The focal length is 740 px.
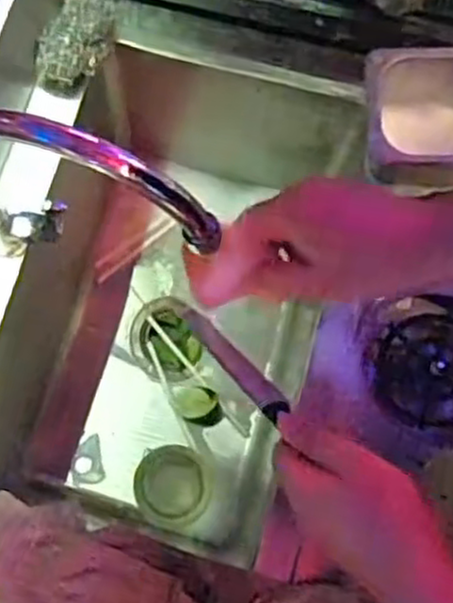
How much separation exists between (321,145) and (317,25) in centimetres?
26.8

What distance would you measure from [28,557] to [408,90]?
0.532m

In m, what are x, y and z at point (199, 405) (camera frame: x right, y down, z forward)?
(-0.038, 0.130, 0.946)

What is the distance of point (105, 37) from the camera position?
70.7cm

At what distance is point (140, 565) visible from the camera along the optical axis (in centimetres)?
62.1

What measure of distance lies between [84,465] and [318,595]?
409mm

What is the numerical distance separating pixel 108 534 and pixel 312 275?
11.22 inches

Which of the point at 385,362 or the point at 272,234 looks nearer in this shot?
the point at 272,234

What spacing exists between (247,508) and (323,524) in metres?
0.433

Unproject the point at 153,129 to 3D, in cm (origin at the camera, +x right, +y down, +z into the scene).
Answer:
(-9.9, -23.0, 96.4)

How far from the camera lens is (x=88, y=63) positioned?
699mm

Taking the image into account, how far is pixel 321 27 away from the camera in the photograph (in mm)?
715

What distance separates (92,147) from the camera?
0.388 m

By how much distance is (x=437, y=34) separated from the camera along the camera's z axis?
2.272 feet

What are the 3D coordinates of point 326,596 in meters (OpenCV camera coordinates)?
(0.077, 0.236, 0.626)

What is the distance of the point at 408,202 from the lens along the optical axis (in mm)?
519

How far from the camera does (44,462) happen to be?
43.12 inches

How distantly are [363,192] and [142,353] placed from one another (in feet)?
1.753

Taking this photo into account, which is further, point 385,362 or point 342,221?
point 385,362

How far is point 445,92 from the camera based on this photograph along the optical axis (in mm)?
697
